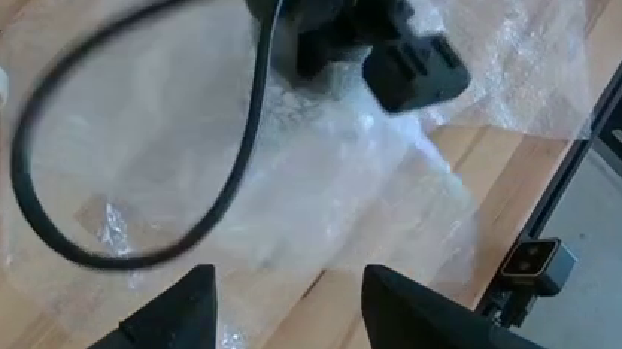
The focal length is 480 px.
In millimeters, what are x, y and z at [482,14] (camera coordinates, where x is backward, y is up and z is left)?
(-554, 170, -180)

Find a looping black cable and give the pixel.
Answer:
[252,129]

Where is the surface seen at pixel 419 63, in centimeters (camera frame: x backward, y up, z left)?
(-25.6, 5.5, -5.3)

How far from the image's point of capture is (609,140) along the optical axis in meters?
0.821

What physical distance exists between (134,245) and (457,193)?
30.4 cm

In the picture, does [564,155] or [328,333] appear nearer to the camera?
[328,333]

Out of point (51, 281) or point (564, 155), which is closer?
point (51, 281)

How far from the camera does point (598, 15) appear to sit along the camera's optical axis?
62.3cm

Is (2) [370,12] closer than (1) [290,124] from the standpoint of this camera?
Yes

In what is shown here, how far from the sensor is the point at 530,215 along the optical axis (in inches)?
20.07

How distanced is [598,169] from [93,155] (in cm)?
177.3

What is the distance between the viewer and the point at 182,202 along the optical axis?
378 millimetres

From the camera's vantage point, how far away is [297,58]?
0.353 metres

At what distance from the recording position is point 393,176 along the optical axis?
1.507 feet

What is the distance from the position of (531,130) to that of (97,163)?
434mm

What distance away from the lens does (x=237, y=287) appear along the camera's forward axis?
14.88 inches

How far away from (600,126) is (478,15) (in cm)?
18.6

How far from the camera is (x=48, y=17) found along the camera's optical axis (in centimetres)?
37.2
